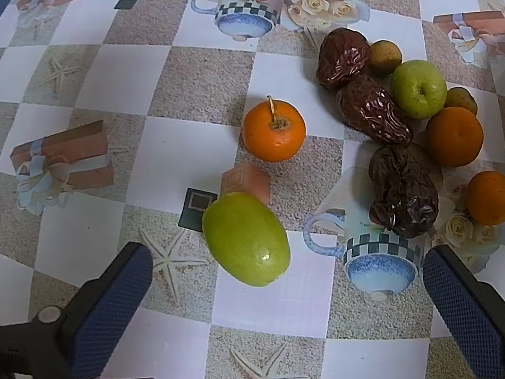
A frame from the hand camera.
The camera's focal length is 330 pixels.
[request] Reading the objects left to right like words in a sentence, does the green fruit at 245,236 come after or before the orange at 454,131?
[reply] before
[request] In a horizontally flipped copy of this photo, is the green fruit at 245,236 to the right or left of the orange at 454,131?
[reply] right
[request] To push the small yellow fruit at 386,57 off the nearer of the photo's left and right edges, which side of it do I poke, left or right?
[reply] left
[request] Sweeping your gaze up the frame from its lower edge, which would you notice first, the green fruit at 245,236 or the small yellow fruit at 386,57?
[reply] the green fruit
